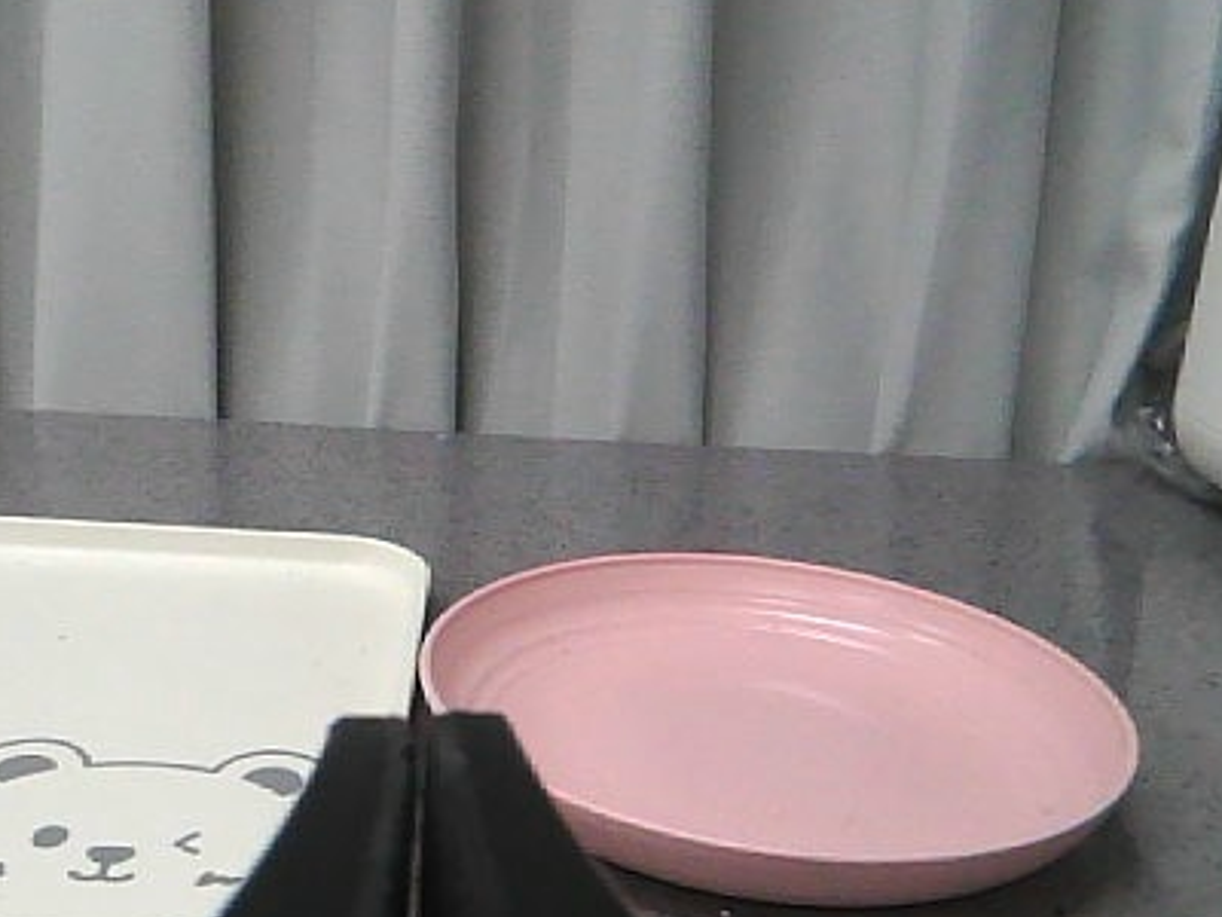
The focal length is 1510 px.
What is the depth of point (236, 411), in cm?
81.7
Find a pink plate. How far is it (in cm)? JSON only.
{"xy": [780, 732], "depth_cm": 45.7}
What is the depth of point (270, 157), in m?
0.784
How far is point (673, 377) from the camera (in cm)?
79.0
